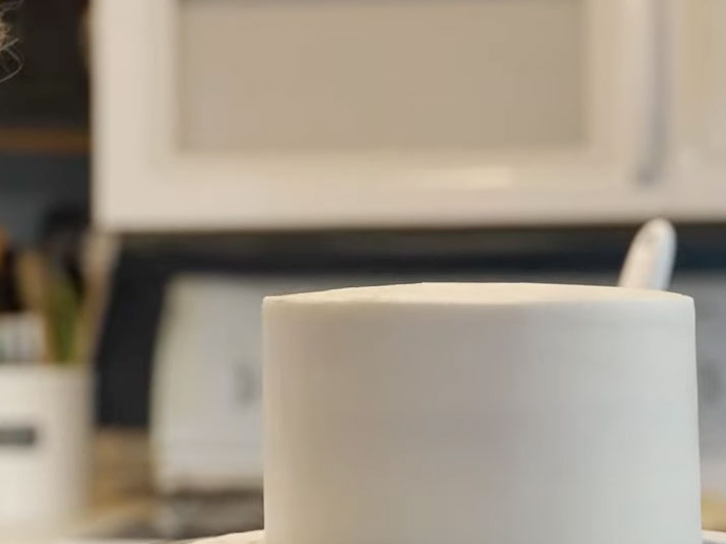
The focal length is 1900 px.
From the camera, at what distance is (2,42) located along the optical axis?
111 cm

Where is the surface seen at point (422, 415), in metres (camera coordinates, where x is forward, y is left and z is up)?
(0.66, -0.02, -0.05)

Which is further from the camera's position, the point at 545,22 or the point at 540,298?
the point at 545,22

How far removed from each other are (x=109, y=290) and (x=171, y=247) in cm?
34

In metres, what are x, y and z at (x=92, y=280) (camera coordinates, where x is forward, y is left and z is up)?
(2.70, 0.39, -0.01)

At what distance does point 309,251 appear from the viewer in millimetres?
2459

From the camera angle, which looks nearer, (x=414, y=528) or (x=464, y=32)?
(x=414, y=528)

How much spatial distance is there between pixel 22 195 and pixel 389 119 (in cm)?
70

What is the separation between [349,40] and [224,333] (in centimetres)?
52

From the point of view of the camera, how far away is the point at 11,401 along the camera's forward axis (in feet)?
7.96

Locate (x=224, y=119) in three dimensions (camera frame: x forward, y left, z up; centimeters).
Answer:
(232, 17, 19)

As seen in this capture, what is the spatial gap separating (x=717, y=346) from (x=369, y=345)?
77.5 inches

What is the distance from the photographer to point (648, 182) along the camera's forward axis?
2.27 meters

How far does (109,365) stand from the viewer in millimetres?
2768

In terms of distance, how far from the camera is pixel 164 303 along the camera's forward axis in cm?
276

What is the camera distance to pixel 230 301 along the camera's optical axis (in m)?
2.66

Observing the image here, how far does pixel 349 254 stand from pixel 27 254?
0.46m

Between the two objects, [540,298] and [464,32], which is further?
[464,32]

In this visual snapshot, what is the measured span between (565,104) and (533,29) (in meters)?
0.10

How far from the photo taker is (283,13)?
7.60ft

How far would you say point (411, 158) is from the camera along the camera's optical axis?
90.0 inches
